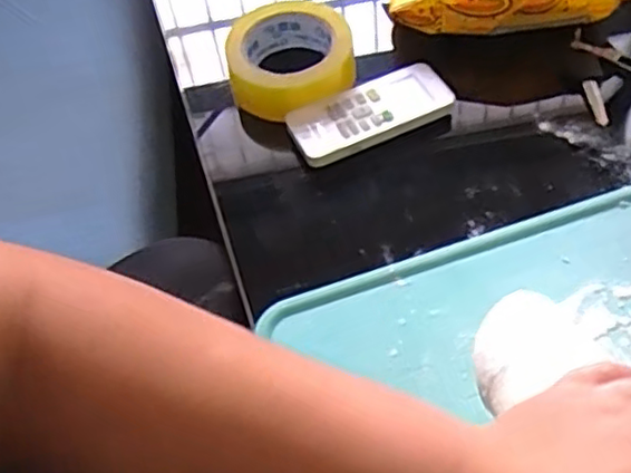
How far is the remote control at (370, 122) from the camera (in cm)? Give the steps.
Edges: (293, 145), (445, 83)
Actual span across the view: about 13.2 cm
Span in pixels = sqrt((445 - 293)^2 + (145 - 83)^2) = 164 px
Focal length: about 730 px
Distance = focal length * actual span / span in pixels = 730 * 13.2 / 164 = 58.8 cm
